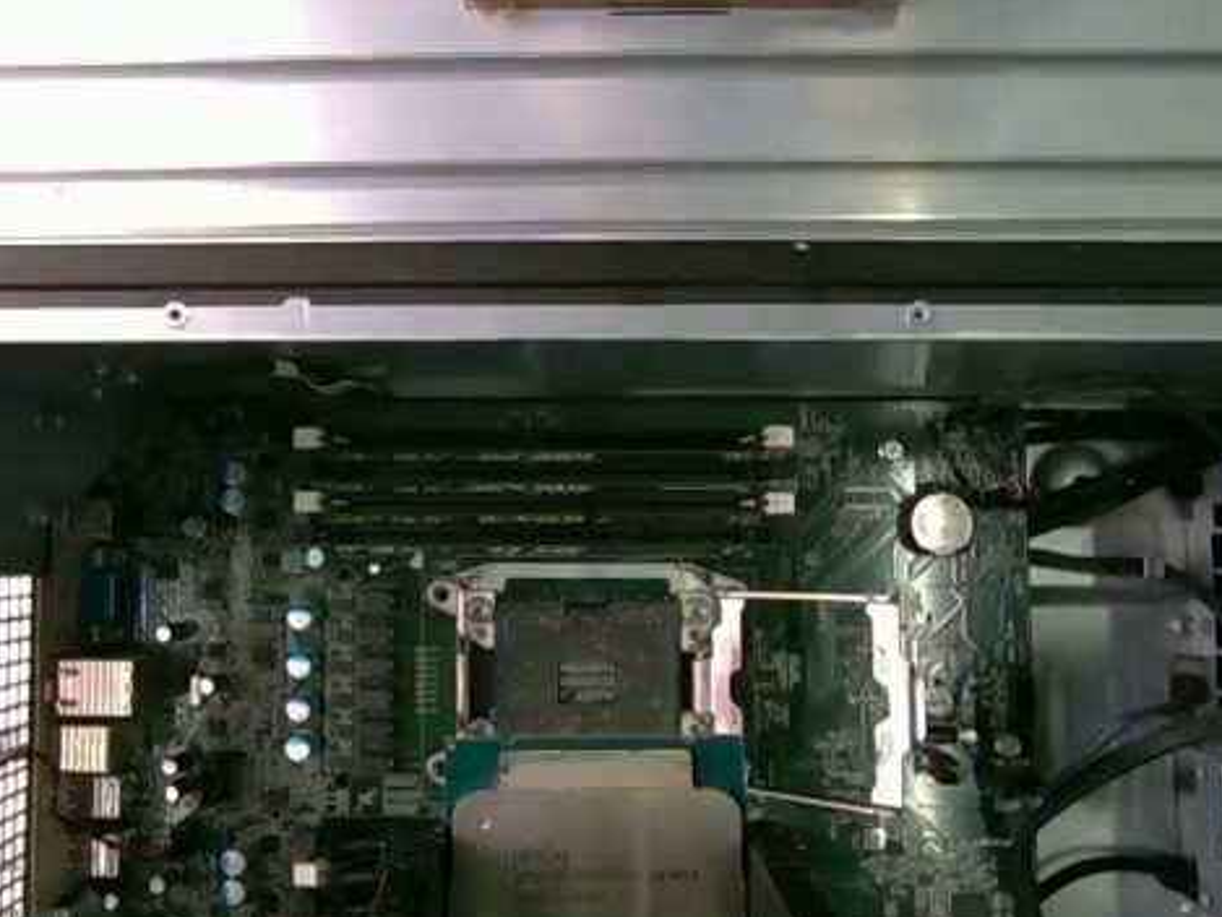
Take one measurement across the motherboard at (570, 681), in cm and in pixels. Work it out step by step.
Real span ≈ 30.1 cm
Edges: (59, 671), (1031, 691)
Span in the image = √((1031 - 59)² + (691 - 671)²) = 972 px
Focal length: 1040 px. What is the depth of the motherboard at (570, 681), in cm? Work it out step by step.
Distance = focal length · real span / span in the image = 1040 · 30.1 / 972 = 32.2 cm
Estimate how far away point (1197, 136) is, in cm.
36.1
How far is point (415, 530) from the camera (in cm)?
33.8
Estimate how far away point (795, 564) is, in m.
0.335
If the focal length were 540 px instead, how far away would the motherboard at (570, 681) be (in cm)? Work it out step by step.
Distance = focal length · real span / span in the image = 540 · 30.1 / 972 = 16.7 cm
